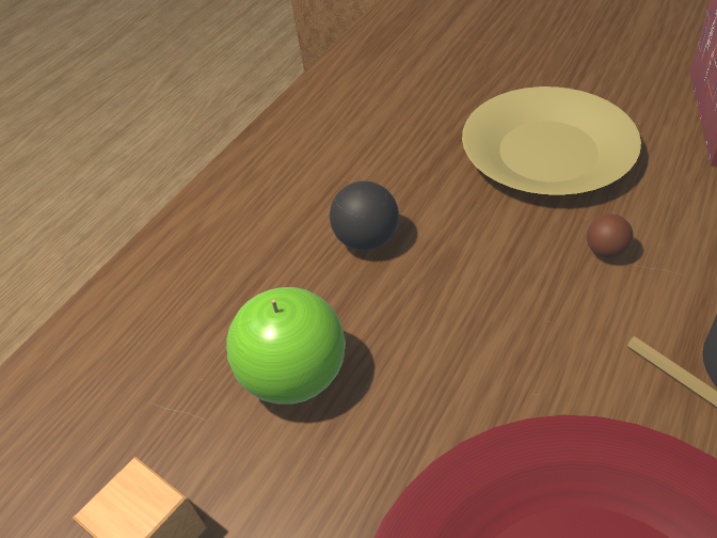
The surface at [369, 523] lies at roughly 0.429 metres from the camera.
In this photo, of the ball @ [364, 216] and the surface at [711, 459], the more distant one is the ball @ [364, 216].
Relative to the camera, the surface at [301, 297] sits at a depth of 0.466 metres.
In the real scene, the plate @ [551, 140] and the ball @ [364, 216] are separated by 0.222 metres, point to point.
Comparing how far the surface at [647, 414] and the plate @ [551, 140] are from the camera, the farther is the plate @ [551, 140].
